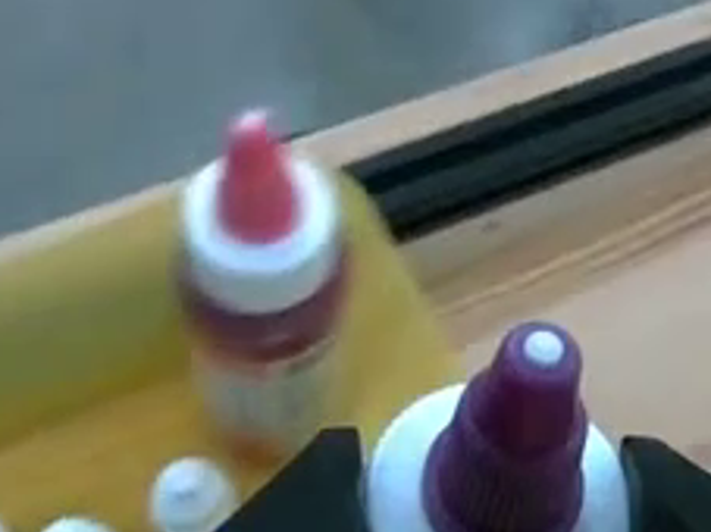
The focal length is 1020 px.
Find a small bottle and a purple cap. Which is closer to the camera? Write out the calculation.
Small bottle: at (261, 208), depth ≈ 17.6 cm
Purple cap: at (502, 467), depth ≈ 8.6 cm
Comparison: 8.6 < 17.6
Closer: purple cap
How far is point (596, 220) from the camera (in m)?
0.302
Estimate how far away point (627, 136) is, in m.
0.308
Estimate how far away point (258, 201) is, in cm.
17.5
